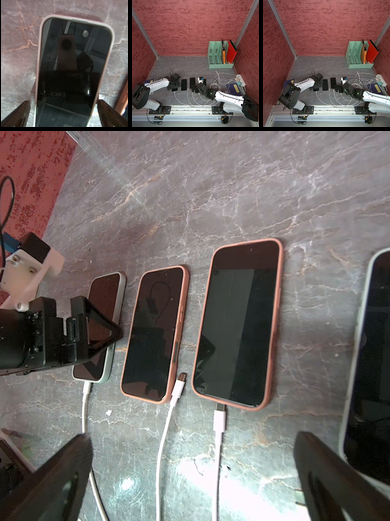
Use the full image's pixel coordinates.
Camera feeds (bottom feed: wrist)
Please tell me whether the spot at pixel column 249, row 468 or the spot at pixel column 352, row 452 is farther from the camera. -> The spot at pixel column 249, row 468
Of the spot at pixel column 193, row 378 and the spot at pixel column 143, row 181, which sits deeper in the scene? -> The spot at pixel column 143, row 181
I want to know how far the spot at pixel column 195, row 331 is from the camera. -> 24.5 cm
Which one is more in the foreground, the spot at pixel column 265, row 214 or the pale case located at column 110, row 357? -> The spot at pixel column 265, row 214
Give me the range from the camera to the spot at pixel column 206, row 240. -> 27.1 cm
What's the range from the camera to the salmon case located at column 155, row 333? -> 26.4 cm
